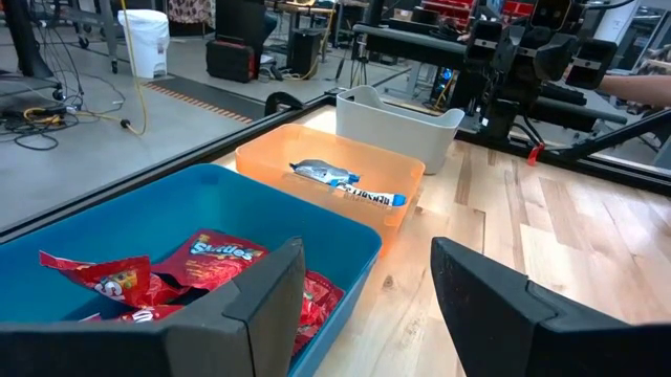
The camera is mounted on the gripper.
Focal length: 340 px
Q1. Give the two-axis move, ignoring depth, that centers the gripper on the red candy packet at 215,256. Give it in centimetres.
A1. In the plane normal to the approach direction, the tool must move to align with the red candy packet at 215,256 by 11.2 cm to the left and 9.0 cm down.

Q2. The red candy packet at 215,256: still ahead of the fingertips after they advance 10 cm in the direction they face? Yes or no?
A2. Yes.

